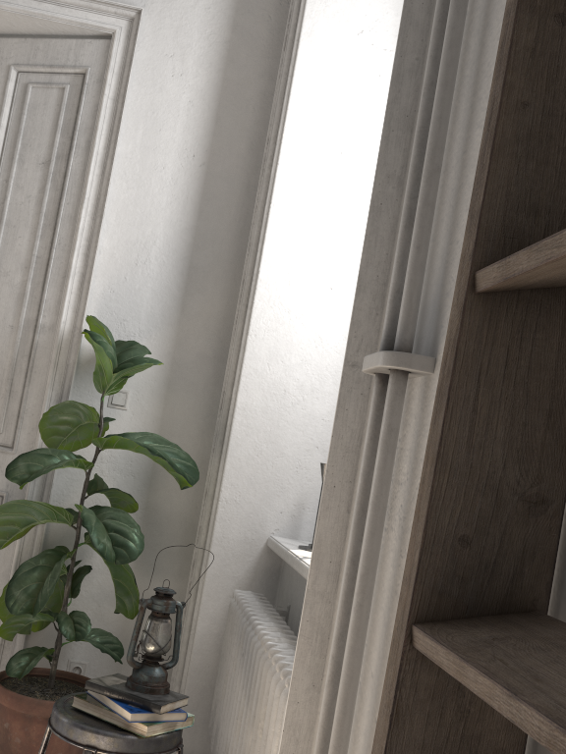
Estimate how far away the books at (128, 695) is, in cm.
216.8
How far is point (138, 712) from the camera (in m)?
2.15
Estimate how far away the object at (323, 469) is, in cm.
287.2
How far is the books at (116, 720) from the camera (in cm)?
217.8
